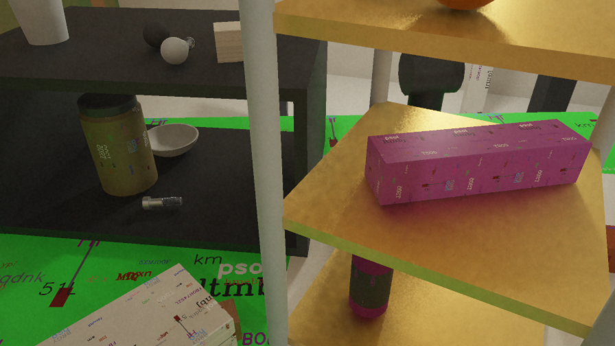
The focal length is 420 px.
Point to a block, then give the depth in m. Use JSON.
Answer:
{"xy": [228, 42], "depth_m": 0.460}

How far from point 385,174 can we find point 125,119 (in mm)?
383

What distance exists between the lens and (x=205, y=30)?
0.579 metres

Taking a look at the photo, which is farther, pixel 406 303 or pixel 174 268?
pixel 406 303

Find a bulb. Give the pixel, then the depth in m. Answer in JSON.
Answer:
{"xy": [176, 49], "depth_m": 0.449}

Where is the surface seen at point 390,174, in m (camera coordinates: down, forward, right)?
(0.001, 0.335, 0.066)

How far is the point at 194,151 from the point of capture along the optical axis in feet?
2.388

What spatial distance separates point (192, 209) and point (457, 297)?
36.3 cm

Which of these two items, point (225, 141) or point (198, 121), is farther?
point (198, 121)

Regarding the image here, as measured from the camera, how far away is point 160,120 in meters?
0.855

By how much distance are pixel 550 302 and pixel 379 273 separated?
16.5cm

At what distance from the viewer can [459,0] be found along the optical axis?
237mm

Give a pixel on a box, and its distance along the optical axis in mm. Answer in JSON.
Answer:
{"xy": [473, 160], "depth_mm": 342}

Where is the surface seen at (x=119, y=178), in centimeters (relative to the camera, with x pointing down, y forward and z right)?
(0.7, 59.5, -26.5)

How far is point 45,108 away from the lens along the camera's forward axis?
638mm

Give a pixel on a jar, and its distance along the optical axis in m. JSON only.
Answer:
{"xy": [118, 142], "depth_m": 0.567}

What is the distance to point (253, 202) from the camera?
0.610 m

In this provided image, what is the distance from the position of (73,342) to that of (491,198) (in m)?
0.326

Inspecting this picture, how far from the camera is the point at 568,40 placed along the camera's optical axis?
20.5 cm

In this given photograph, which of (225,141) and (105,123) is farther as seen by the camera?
(225,141)

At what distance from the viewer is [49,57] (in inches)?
19.25
